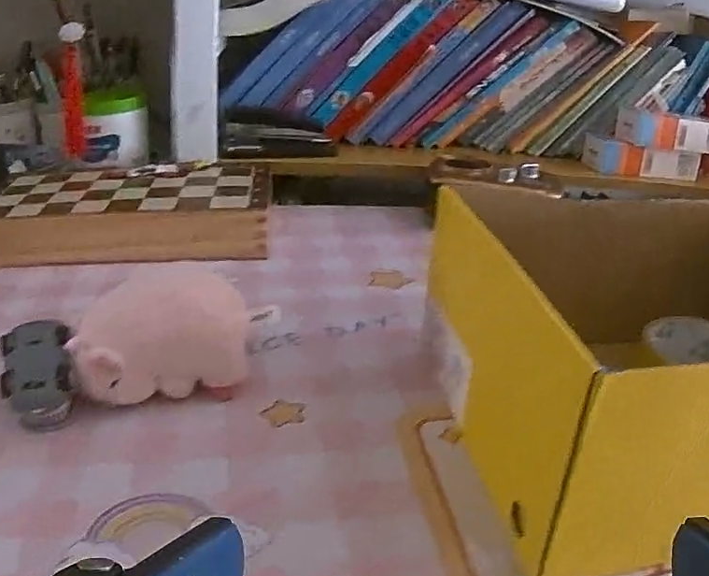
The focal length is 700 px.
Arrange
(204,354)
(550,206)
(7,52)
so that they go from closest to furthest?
(204,354)
(550,206)
(7,52)

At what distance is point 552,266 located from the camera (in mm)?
453

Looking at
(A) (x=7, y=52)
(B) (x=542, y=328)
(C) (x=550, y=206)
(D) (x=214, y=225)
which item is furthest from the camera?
(A) (x=7, y=52)

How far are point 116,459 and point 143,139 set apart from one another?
509 millimetres

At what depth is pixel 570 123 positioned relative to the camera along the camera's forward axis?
0.815 m

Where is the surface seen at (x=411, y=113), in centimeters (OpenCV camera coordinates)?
(6.2, -20.2, 79.3)

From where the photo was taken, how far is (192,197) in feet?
1.976

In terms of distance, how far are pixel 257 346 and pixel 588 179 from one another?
1.596 feet

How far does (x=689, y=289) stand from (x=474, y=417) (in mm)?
225

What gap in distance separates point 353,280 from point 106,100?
387 millimetres

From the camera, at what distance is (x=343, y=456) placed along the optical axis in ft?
1.210

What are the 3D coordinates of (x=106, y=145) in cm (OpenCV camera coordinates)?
(-28.0, -16.2, 74.3)

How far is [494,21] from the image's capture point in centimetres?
75.8

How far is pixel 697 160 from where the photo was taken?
0.798m

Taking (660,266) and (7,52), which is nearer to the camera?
(660,266)

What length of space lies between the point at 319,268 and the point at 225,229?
0.283ft

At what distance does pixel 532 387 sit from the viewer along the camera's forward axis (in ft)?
0.940

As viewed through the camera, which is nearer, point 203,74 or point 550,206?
point 550,206

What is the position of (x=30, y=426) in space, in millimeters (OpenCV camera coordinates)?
(-194, 76, 377)

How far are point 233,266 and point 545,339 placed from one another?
0.360 meters

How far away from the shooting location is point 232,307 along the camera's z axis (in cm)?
40.4

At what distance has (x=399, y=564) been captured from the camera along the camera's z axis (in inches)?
11.84

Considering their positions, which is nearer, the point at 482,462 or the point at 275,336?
the point at 482,462
